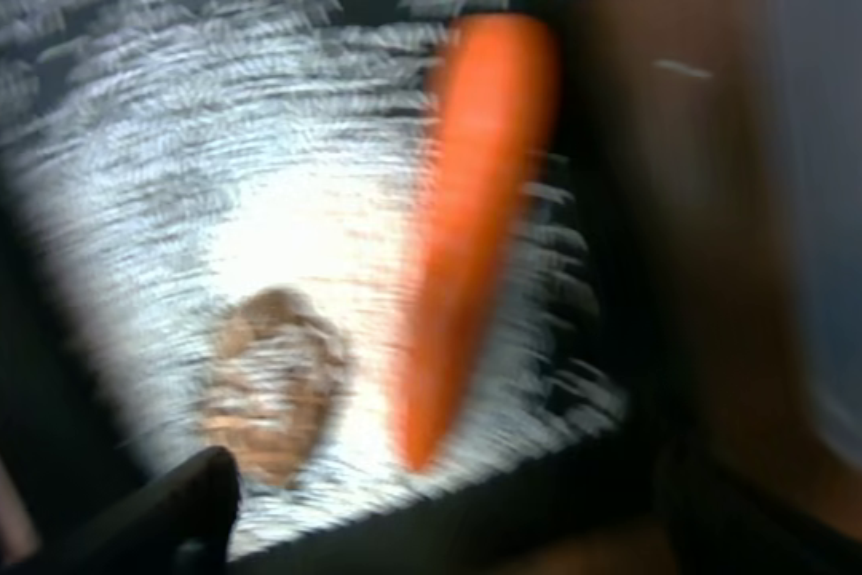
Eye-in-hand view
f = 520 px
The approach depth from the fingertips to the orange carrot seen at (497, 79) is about 7.4 cm.
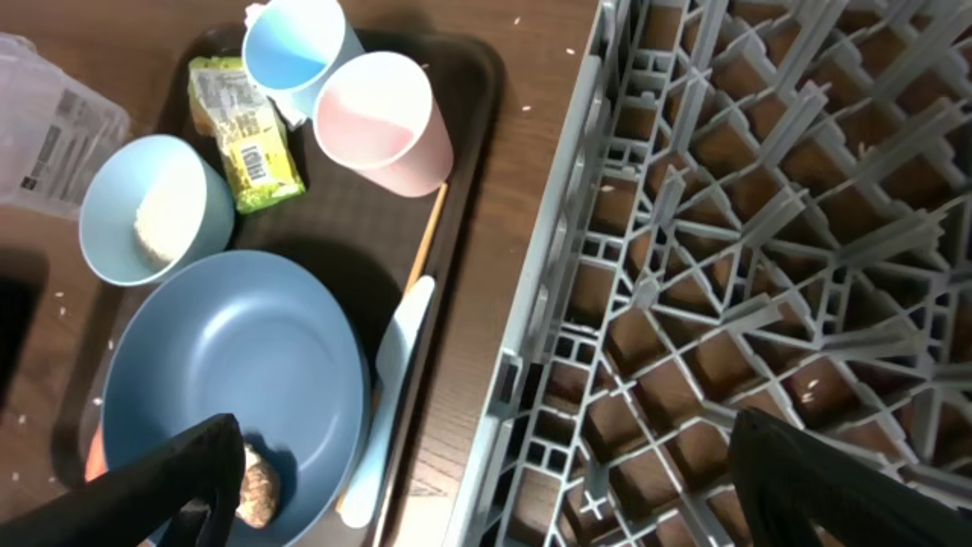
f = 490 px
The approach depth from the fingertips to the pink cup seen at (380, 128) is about 26.8 cm.
